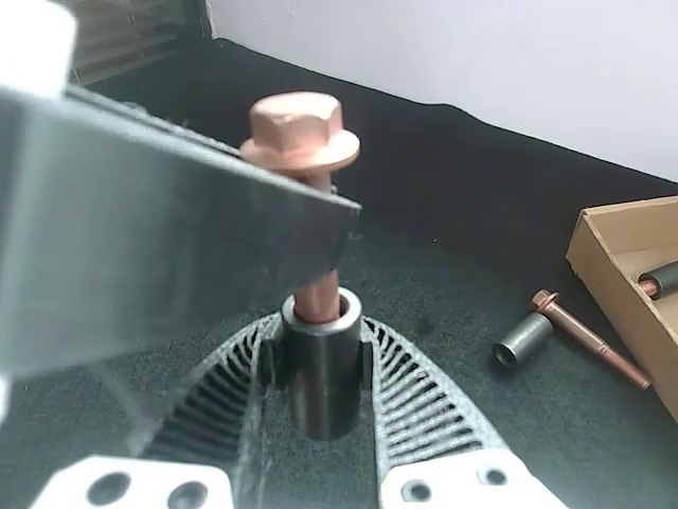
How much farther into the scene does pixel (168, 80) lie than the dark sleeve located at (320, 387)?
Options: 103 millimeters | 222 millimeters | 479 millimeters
479 millimeters
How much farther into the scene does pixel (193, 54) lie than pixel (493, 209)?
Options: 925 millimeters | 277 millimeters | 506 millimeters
277 millimeters
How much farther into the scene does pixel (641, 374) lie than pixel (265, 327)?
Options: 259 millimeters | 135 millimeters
135 millimeters
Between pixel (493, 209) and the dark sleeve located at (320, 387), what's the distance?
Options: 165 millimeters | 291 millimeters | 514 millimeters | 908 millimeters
291 millimeters
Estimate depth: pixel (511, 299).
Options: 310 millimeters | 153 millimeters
310 millimeters
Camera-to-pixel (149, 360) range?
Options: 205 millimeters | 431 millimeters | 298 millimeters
298 millimeters
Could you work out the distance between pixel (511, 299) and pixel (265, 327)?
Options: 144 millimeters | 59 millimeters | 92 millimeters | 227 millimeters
227 millimeters
